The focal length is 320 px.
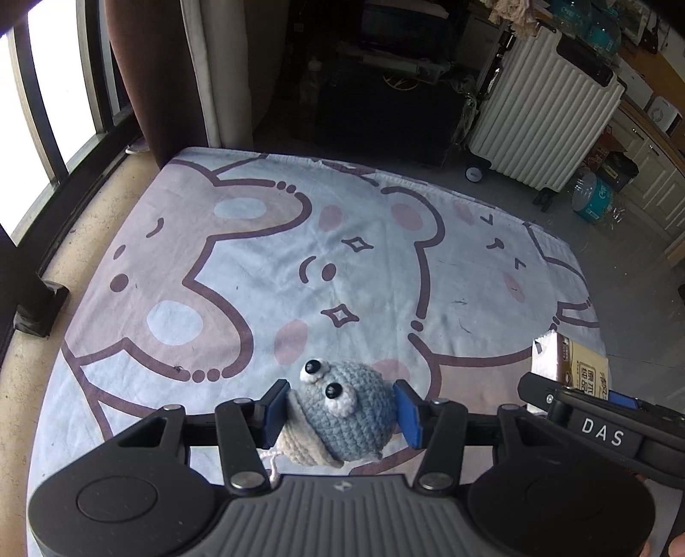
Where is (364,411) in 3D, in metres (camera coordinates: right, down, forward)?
(0.009, 0.040, 0.124)

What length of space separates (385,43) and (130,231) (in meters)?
0.730

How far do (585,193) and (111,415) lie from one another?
4.422 feet

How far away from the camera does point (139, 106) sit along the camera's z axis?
30.0 cm

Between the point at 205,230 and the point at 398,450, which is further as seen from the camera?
the point at 205,230

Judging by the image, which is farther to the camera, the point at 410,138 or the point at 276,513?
the point at 410,138

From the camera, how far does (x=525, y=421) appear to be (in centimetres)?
8.2

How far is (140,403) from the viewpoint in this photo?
9.44 inches

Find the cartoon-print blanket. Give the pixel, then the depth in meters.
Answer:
[257,266], 0.332 meters

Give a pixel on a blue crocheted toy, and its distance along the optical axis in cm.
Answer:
(343, 414), 12.1 cm

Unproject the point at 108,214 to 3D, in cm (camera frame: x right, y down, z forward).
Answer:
(-38.6, -16.1, 40.8)

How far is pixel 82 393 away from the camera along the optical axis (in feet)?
0.758

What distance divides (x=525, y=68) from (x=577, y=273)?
0.521 m

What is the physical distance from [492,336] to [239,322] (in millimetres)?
278

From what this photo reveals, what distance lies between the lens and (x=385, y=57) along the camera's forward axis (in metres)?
0.559

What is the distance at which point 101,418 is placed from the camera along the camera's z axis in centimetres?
22.4

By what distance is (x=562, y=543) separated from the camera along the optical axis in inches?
1.36

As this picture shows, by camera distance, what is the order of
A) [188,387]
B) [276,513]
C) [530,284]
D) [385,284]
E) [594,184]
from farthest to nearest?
[594,184] > [530,284] > [385,284] > [188,387] > [276,513]

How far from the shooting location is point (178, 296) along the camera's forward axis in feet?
0.981
